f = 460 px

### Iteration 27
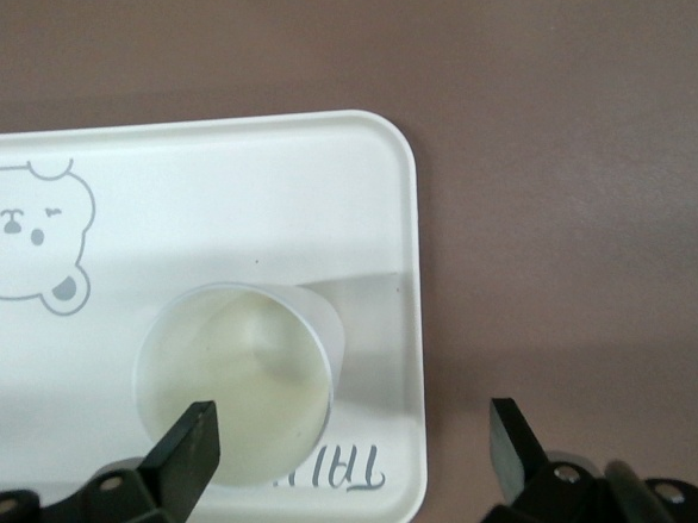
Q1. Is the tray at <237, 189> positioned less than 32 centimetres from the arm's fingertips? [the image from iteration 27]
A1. Yes


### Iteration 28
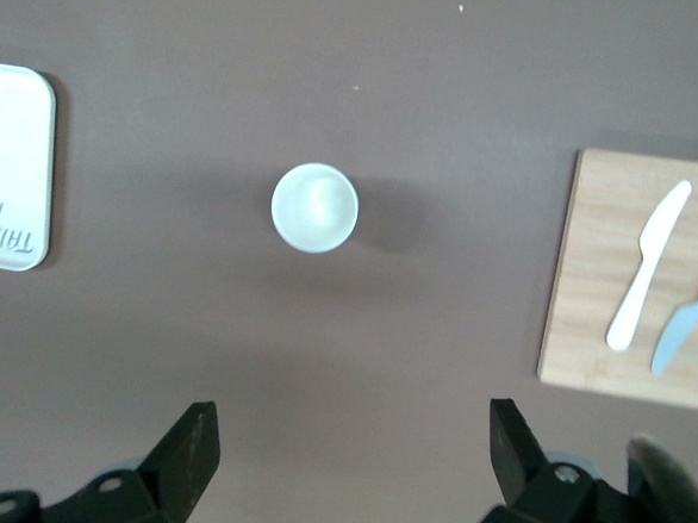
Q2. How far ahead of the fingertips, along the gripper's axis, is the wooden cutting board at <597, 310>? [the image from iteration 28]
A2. 28.7 centimetres

